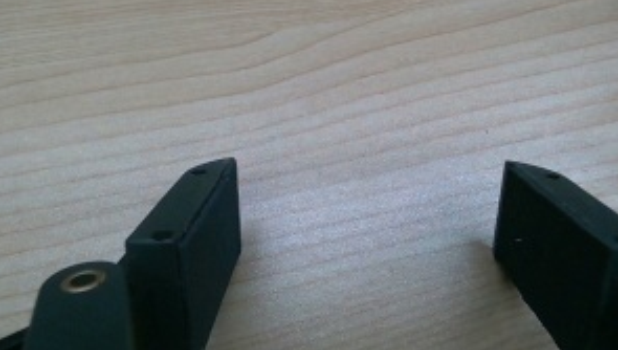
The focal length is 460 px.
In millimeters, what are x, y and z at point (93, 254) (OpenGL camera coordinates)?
(-52, -19, -112)

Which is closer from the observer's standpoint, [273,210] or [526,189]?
[526,189]

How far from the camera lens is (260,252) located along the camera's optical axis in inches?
4.37

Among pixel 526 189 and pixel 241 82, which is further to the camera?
pixel 241 82

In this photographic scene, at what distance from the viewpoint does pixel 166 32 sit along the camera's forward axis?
14.6 centimetres

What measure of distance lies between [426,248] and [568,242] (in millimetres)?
42

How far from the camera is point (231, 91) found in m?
0.13

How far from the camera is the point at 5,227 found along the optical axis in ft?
0.38

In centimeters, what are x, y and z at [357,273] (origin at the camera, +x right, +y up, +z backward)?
(1.1, -2.3, -10.8)

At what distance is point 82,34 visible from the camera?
14.6 cm

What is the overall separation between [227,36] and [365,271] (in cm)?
8.6

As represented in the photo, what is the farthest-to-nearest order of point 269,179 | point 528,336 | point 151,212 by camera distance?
point 269,179
point 528,336
point 151,212

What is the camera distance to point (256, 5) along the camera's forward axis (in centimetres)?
15.1

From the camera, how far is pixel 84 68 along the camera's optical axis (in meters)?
0.14

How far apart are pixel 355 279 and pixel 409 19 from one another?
3.46 inches

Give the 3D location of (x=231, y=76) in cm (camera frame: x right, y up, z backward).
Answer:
(-2.3, 3.0, -13.7)

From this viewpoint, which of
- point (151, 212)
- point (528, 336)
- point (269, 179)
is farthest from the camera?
point (269, 179)

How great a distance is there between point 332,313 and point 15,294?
0.07 m

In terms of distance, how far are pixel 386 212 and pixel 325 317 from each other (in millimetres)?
30

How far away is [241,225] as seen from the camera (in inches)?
4.47

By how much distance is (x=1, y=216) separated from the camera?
4.62 inches

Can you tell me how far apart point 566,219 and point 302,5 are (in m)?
0.11

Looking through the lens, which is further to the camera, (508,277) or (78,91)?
(78,91)
